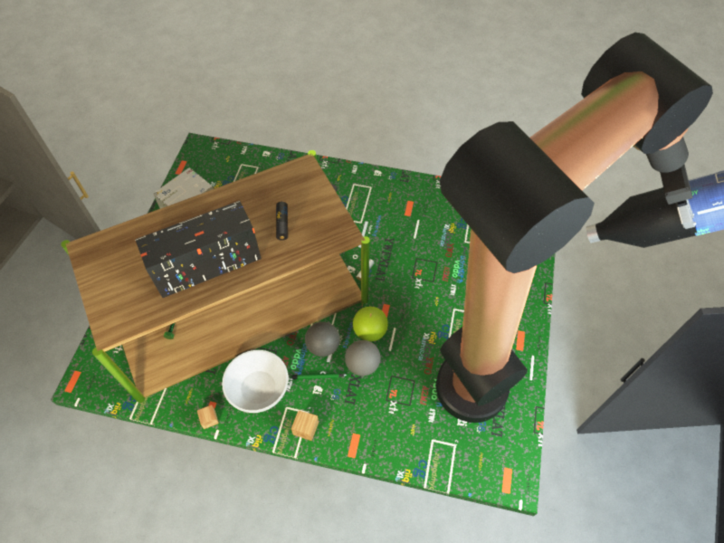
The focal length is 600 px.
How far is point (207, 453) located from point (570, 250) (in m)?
1.403

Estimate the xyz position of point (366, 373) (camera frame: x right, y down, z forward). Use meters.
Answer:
(0.009, 0.188, 1.108)

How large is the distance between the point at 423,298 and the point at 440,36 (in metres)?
1.927

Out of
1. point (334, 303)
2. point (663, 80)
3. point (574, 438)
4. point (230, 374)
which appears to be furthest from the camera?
point (574, 438)

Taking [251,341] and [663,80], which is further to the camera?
[251,341]

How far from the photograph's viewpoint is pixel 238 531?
1.658 meters

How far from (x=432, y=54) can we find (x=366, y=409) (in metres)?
2.037

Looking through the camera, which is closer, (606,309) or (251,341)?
(251,341)

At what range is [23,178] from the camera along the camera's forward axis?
196.3 centimetres

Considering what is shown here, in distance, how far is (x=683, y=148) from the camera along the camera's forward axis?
81.2 centimetres

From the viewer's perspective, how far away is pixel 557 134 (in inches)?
23.72

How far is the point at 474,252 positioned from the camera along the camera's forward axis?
65.6 centimetres

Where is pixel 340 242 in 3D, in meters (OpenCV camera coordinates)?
(-0.037, -0.051, 1.043)

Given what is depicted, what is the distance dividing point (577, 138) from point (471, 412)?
607 mm

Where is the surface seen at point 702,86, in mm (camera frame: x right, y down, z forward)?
(389, -211, 685)

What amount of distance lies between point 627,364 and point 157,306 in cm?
153.2

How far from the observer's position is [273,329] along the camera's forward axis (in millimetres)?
1185

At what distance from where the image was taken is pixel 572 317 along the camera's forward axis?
6.591 ft

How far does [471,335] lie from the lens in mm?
850

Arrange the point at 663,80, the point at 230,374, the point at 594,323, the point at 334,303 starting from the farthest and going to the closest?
the point at 594,323, the point at 334,303, the point at 230,374, the point at 663,80

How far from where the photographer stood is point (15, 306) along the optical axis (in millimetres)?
2027

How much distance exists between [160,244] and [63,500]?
1164 mm

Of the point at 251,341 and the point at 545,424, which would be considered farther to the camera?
the point at 545,424
